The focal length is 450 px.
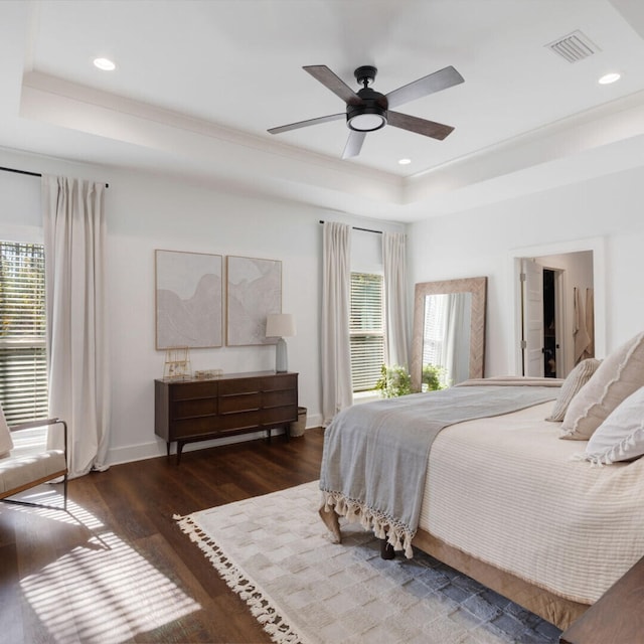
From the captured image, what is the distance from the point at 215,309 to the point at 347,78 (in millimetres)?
2534

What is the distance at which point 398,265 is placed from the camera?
6219mm

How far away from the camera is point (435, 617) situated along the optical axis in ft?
6.16

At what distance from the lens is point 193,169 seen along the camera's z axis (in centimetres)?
406

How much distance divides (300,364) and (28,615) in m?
3.59

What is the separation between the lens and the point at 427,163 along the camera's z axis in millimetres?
4719

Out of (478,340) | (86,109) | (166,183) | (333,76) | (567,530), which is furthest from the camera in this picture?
(478,340)

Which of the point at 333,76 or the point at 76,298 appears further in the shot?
the point at 76,298

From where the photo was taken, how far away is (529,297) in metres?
5.15

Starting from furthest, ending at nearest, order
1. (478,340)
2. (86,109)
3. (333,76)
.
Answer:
(478,340), (86,109), (333,76)

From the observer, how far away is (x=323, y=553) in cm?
241

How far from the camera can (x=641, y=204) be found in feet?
13.2

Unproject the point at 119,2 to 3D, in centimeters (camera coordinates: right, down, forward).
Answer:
(-107, -168, 235)

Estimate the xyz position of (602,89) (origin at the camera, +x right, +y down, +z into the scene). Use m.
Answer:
(2.06, -1.71, 3.27)

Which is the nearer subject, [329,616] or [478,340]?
[329,616]

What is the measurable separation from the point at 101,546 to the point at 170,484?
99 centimetres

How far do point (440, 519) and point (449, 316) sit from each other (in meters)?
4.08

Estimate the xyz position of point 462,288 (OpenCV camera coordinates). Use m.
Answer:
(1.76, -0.42, 5.59)

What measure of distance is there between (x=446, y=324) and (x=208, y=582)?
435 centimetres

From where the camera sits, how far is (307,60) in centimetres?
290

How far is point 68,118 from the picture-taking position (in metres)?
3.24

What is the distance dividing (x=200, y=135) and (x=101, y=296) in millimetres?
1660

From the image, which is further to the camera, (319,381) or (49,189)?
(319,381)
